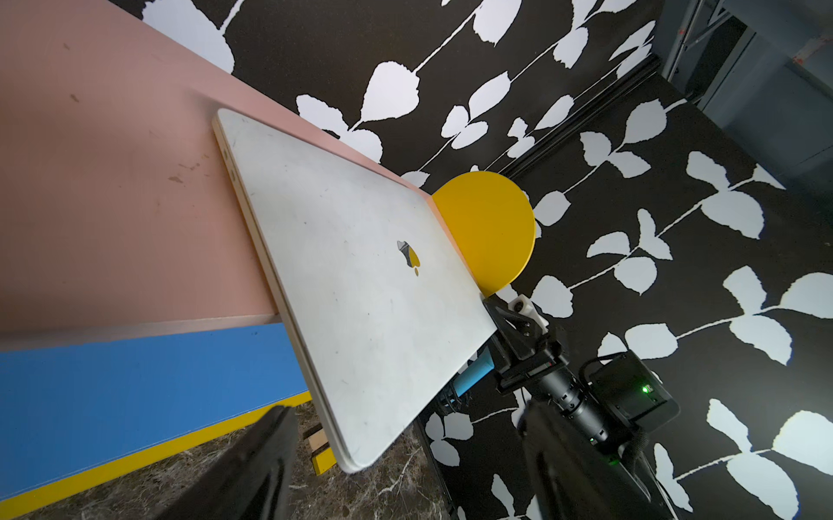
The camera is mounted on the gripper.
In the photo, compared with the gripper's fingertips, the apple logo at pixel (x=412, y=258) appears higher.
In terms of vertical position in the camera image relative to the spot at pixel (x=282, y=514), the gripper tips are further up.
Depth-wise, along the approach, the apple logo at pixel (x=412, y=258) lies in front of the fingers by 19.5 cm.
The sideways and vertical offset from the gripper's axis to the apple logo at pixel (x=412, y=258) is 0.3 cm right and 4.9 cm down.
